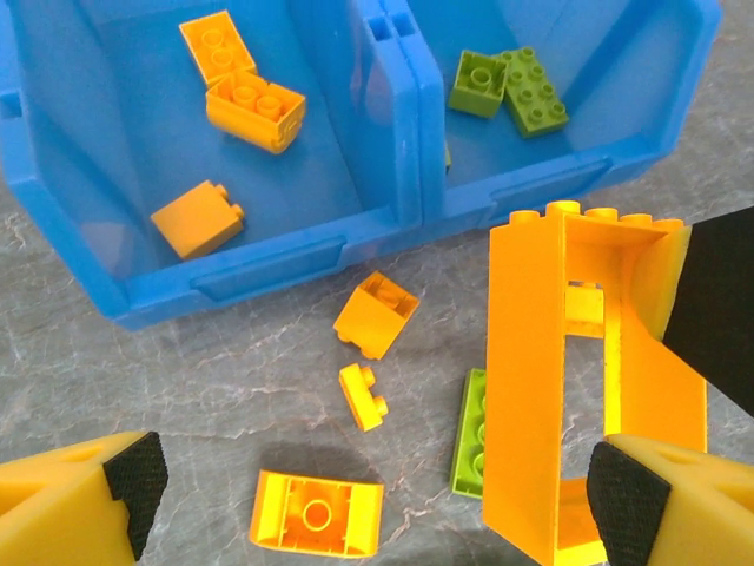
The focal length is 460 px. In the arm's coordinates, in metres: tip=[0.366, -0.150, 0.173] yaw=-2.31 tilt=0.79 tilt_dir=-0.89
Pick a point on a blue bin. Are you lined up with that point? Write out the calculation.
Blue bin: at (389, 118)
Going straight down, the gripper lands at: (339, 448)
Offset right in the image ≈ 0.015 m
Offset up in the image ≈ 0.131 m
Image right, in the arm's axes = (cos(yaw), sin(yaw)) = (cos(-2.31), sin(-2.31)) = (-0.674, -0.739)
Image up, in the arm's axes = (-sin(yaw), cos(yaw)) = (0.739, -0.674)
Move = offset right × image right + offset up × image up = 0.015 × (-0.674, -0.739) + 0.131 × (0.739, -0.674) = (0.087, -0.099) m
Target = tip + move = (0.366, -0.150) + (0.087, -0.099) = (0.453, -0.249) m
Length of the move = √(0.087² + (-0.099)²) = 0.132 m
Lined up (within 0.02 m)? 0.132 ≥ 0.02, so no
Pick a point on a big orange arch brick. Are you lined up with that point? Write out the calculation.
Big orange arch brick: at (554, 354)
Going straight down, the gripper lands at: (339, 448)
Offset right in the image ≈ 0.053 m
Offset up in the image ≈ 0.025 m
Image right, in the arm's axes = (cos(yaw), sin(yaw)) = (cos(-2.31), sin(-2.31)) = (-0.674, -0.739)
Image up, in the arm's axes = (-sin(yaw), cos(yaw)) = (0.739, -0.674)
Move = offset right × image right + offset up × image up = 0.053 × (-0.674, -0.739) + 0.025 × (0.739, -0.674) = (-0.017, -0.056) m
Target = tip + move = (0.366, -0.150) + (-0.017, -0.056) = (0.349, -0.206) m
Length of the move = √((-0.017)² + (-0.056)²) = 0.059 m
Lined up (within 0.02 m)? 0.059 ≥ 0.02, so no
